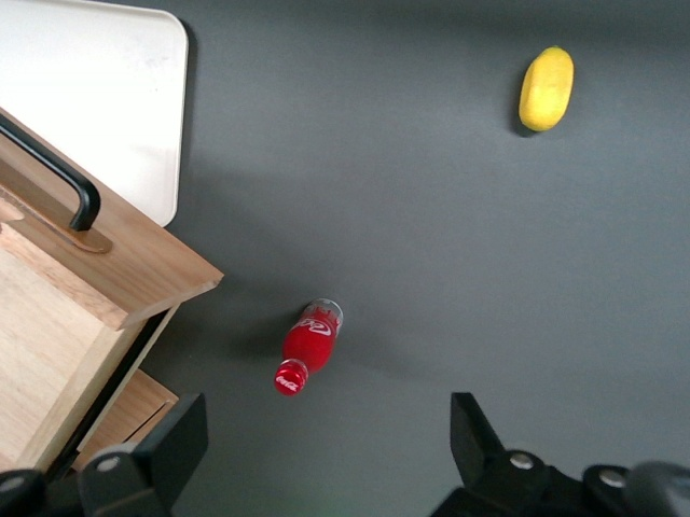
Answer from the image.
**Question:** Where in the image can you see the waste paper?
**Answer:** Not in the image.

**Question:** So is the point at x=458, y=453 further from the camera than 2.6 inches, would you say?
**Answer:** Yep.

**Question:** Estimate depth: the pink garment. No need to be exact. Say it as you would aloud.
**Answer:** Not in the image.

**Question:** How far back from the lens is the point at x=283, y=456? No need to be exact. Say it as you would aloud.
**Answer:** Twenty-four inches.

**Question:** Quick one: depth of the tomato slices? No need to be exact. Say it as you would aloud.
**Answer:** Tomato slices not found.

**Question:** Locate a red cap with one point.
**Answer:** x=290, y=377

